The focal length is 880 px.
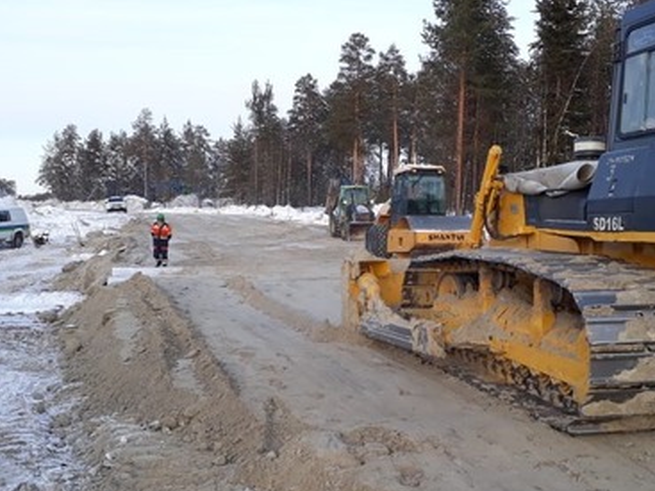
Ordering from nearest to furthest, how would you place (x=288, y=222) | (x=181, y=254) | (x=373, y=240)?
1. (x=373, y=240)
2. (x=181, y=254)
3. (x=288, y=222)

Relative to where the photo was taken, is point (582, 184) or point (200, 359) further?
point (200, 359)

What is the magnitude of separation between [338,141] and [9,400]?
5088 cm

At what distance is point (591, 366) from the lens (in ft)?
18.0

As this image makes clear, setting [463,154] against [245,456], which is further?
[463,154]

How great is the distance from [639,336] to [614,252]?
1409 mm

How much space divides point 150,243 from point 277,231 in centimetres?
1087

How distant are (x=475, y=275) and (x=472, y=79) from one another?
2791 centimetres

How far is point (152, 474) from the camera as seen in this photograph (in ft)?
19.6

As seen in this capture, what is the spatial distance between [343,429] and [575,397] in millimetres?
1729

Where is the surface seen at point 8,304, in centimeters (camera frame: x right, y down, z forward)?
(-558, 104, 1565)

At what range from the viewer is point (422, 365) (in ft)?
29.6

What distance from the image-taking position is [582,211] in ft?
23.0

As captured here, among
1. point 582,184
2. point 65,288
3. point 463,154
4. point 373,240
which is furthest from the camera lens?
point 463,154

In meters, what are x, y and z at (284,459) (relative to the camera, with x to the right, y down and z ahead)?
(-0.28, 1.42, 5.78)

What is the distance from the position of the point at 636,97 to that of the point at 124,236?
95.3 feet

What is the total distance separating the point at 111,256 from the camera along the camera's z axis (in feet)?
80.8

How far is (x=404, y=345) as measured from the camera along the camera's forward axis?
28.9 ft

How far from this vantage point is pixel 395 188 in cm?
2340

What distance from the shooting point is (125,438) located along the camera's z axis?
6.80 metres

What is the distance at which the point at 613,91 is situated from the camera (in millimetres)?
6769

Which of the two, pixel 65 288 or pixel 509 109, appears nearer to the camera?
pixel 65 288

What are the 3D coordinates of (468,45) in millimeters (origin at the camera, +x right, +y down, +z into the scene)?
(5598, -7893, 35351)
